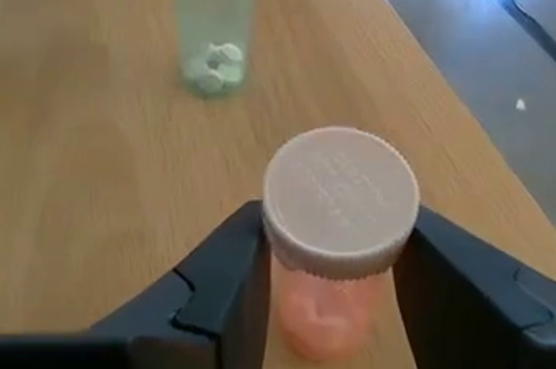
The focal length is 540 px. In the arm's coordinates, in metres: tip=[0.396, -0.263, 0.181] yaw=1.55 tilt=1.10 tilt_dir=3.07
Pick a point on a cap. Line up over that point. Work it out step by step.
Cap: at (340, 195)
Going straight down, the gripper lands at: (339, 220)
Gap right in the image ~ -0.005 m
Gap up in the image ~ -0.010 m (measured parallel to the ground, though from here the point appears above the landing spot)
Image right, in the arm's axes = (cos(yaw), sin(yaw)) = (cos(1.55), sin(1.55)) = (0.021, 1.000)
Image up, in the arm's axes = (-sin(yaw), cos(yaw)) = (-1.000, 0.021)
Move = gap right * image right + gap up * image up = -0.005 * (0.021, 1.000) + (-0.010) * (-1.000, 0.021) = (0.010, -0.005) m
Target = tip + move = (0.396, -0.263) + (0.010, -0.005) = (0.406, -0.268) m
Length of the move = sqrt(0.010**2 + (-0.005)**2) = 0.011 m
Lined up before the move (within 0.02 m)? 0.011 < 0.02, so yes
